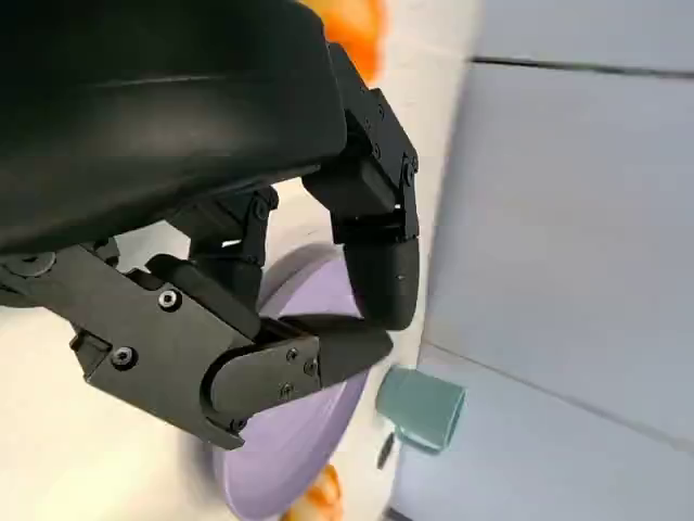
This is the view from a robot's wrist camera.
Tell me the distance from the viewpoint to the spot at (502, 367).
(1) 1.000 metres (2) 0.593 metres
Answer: 2
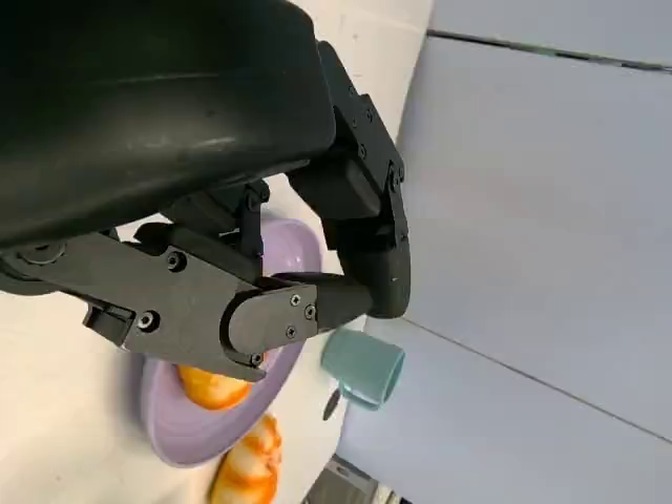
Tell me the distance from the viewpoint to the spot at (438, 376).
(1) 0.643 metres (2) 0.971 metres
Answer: 1
